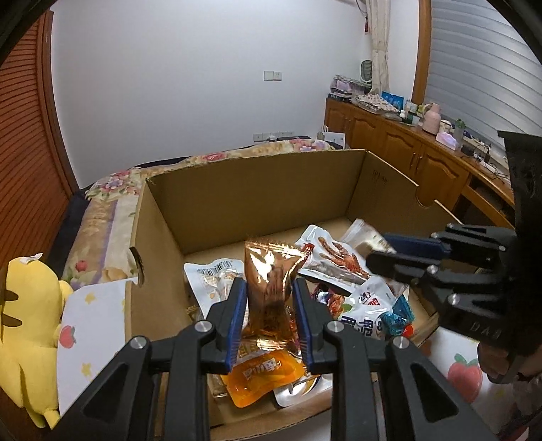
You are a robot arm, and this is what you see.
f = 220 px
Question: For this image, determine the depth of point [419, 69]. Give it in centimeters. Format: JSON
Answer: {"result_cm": 115.8}

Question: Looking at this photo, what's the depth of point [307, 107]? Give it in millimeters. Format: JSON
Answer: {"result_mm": 1929}

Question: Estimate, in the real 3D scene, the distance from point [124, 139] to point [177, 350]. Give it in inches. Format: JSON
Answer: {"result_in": 78.5}

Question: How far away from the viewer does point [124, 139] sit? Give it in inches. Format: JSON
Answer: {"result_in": 57.5}

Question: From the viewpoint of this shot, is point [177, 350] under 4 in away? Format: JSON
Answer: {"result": true}

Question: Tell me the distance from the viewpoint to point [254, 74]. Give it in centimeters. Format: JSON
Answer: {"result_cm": 156.0}

